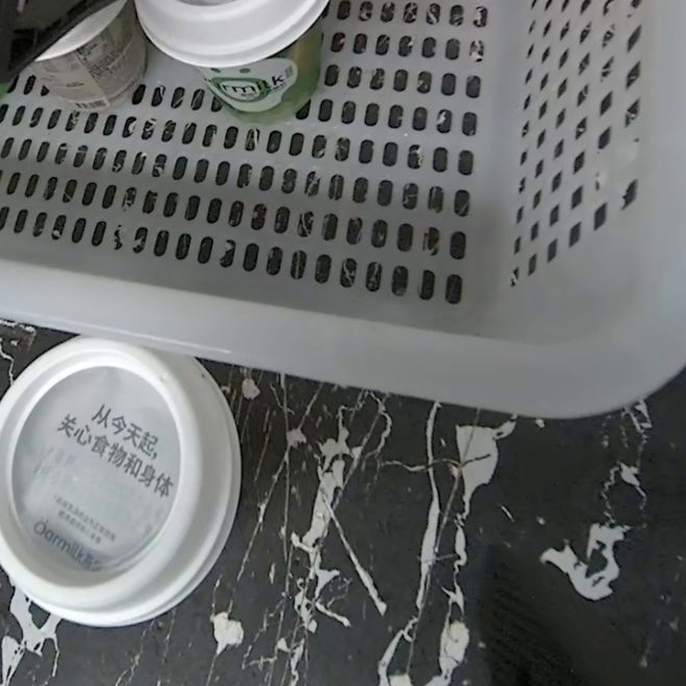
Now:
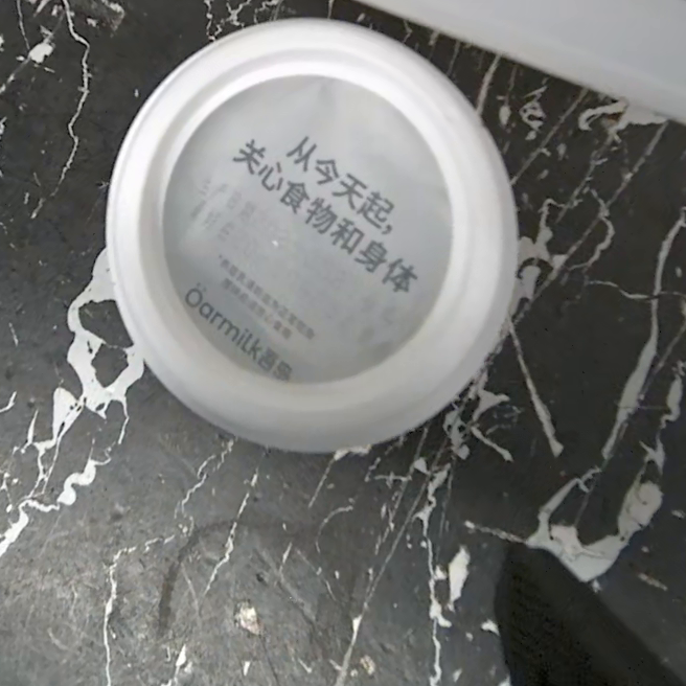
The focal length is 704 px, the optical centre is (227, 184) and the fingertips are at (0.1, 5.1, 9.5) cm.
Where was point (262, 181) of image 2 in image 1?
[77, 440]
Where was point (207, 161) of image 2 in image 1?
[42, 434]
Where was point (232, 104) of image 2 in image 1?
[51, 394]
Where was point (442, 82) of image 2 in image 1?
[161, 358]
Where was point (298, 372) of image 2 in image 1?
[105, 564]
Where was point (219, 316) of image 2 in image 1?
[56, 538]
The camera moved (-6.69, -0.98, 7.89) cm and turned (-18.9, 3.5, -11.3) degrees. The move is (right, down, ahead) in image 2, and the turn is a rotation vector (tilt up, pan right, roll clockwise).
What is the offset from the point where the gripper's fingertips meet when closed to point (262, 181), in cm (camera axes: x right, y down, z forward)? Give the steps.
In image 1: (77, 440)
Lens distortion: small
Corrected for the turn = (77, 440) rotated by (18.9, -3.5, 11.3) degrees = (17, 164)
Shift in x = 17 - 262 = -245 px
Pixels from centre = 17 - 227 = -210 px
Depth = (focal length × move right - pixels from centre × move ahead) / shift = (704 × (-6.69) - (-210) × 7.89) / (-245) = (-4709.76 - (-1656.9)) / (-245) = -3052.86 / (-245) = 12.5 cm
Right of the camera = (x - centre x) × depth / focal length = (262 - 227) × 12.5 / 704 = 0.6 cm
Down from the camera = (y - centre y) × depth / focal length = (181 - 184) × 12.5 / 704 = -0.1 cm
From the fingertips = (right, down, depth) - fingertips = (0.6, -0.1, 12.5) - (0.1, 5.1, 9.5) = (0.5, -5.2, 3.0) cm
Would the fingertips close on that exact spot? no
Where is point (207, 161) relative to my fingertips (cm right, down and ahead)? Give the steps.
In image 1: (42, 434)
Lens distortion: small
Corrected for the turn = (42, 434) rotated by (18.9, -3.5, 11.3) degrees = (-16, 152)
Shift in x = -16 - 207 = -223 px
Pixels from centre = -16 - 227 = -243 px
Depth = (focal length × move right - pixels from centre × move ahead) / shift = (704 × (-6.69) - (-243) × 7.89) / (-223) = (-4709.76 - (-1917.27)) / (-223) = -2792.49 / (-223) = 12.5 cm
Right of the camera = (x - centre x) × depth / focal length = (207 - 227) × 12.5 / 704 = -0.4 cm
Down from the camera = (y - centre y) × depth / focal length = (161 - 184) × 12.5 / 704 = -0.4 cm
From the fingertips = (right, down, depth) - fingertips = (-0.4, -0.4, 12.5) - (0.1, 5.1, 9.5) = (-0.5, -5.5, 3.0) cm
Would the fingertips close on that exact spot? no
